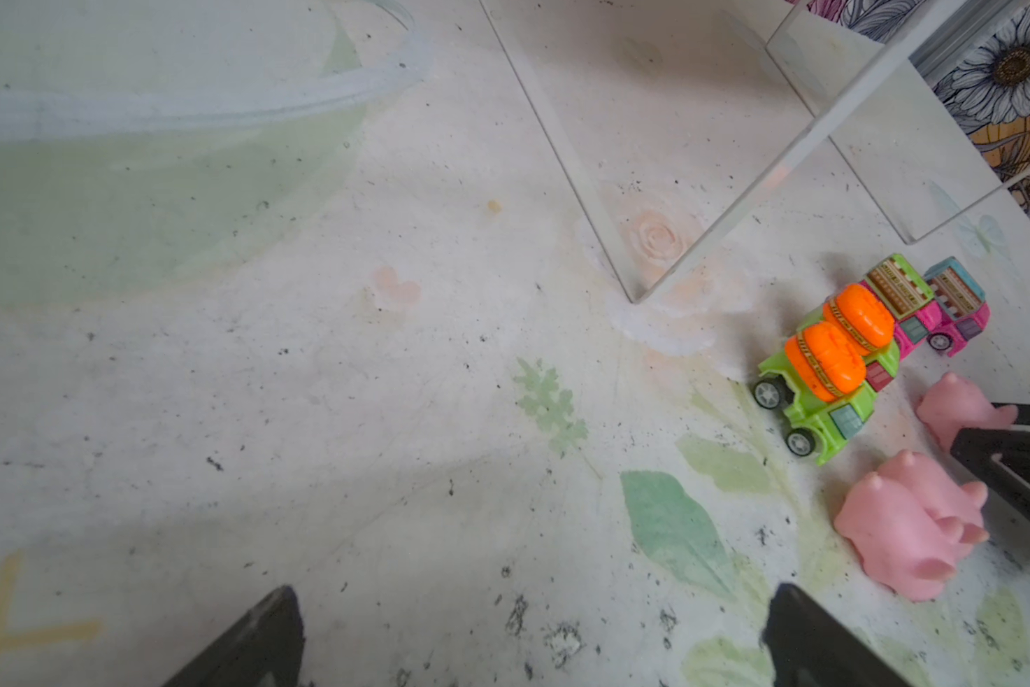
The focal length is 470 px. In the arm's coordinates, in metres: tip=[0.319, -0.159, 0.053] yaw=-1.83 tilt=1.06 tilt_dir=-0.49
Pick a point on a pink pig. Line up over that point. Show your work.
Pink pig: at (953, 408)
Going straight down, the gripper lands at: (475, 630)
Error right in the picture ≈ 0.247 m
Error up in the picture ≈ 0.095 m
Picture right, in the arm's axes = (cos(yaw), sin(yaw)) = (cos(-1.83), sin(-1.83)) = (-0.256, -0.967)
Picture up, in the arm's axes = (-sin(yaw), cos(yaw)) = (0.967, -0.256)
Move = error right × picture right + error up × picture up = 0.247 × (-0.256, -0.967) + 0.095 × (0.967, -0.256) = (0.029, -0.263) m
New position = tip + move = (0.319, -0.159) + (0.029, -0.263) = (0.348, -0.422) m
Distance to move = √(0.029² + (-0.263)²) = 0.265 m
Already lined up (within 0.02 m)? 0.265 ≥ 0.02, so no
